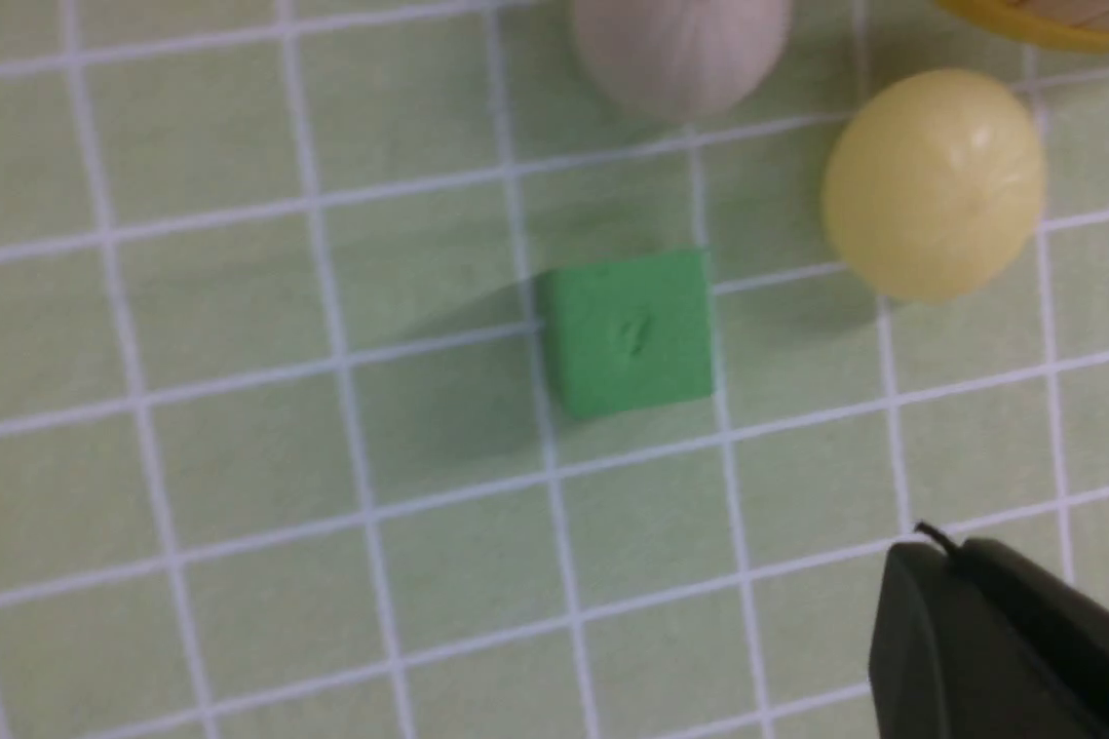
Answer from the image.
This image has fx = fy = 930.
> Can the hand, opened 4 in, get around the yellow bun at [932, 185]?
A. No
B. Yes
B
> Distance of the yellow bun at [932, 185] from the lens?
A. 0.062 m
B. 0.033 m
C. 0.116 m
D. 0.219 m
D
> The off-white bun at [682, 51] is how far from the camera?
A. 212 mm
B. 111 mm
A
